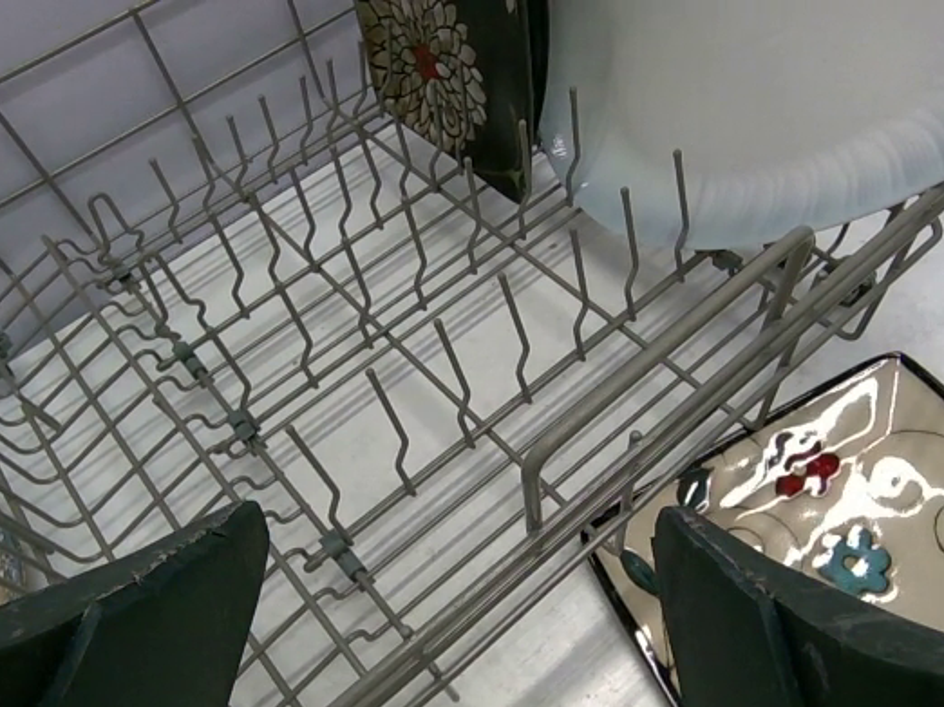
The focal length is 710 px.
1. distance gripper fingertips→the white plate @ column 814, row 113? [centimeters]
31.5 cm.
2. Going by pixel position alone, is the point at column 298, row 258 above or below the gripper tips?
In the photo, the point at column 298, row 258 is above the gripper tips.
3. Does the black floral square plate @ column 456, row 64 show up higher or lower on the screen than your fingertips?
In the image, the black floral square plate @ column 456, row 64 appears higher than the fingertips.
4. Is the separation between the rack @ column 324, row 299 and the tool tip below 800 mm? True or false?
True.
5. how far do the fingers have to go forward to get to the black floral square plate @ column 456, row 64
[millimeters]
Roughly 404 mm ahead of the tips.
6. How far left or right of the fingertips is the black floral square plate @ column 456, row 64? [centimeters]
Looks like 1.4 cm to the left.
